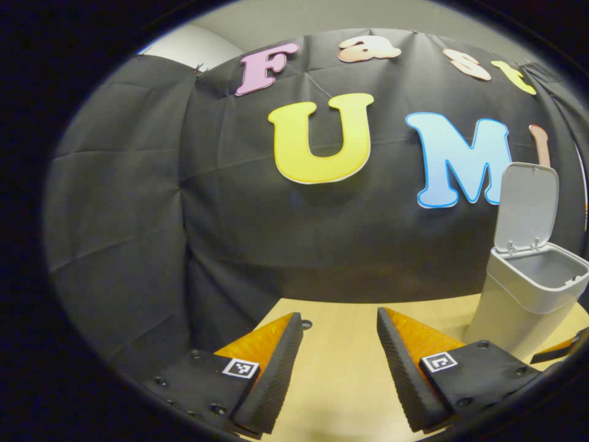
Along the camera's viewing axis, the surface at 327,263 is 626 mm out.
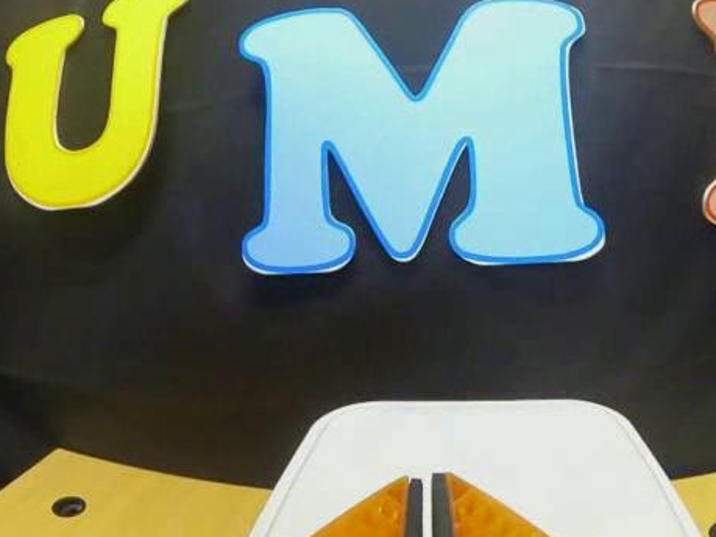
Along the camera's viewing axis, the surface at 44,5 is 498 mm out.
